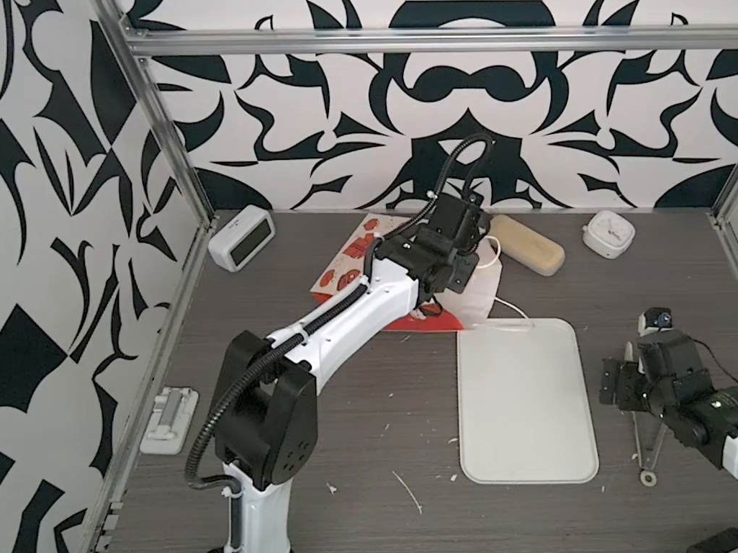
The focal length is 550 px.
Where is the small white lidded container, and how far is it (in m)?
(609, 234), 1.148 m
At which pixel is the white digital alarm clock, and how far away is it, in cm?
(246, 235), 109.5 cm
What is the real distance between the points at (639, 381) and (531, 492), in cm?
24.9
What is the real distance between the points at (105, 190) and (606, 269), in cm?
94.6
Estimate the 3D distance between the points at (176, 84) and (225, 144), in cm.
14.4
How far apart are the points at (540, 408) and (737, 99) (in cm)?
70.8
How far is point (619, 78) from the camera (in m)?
1.032
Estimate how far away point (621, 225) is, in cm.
116.6
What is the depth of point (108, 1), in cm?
88.7
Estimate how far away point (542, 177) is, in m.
1.215
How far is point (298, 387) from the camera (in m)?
0.477
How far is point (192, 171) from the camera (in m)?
1.178
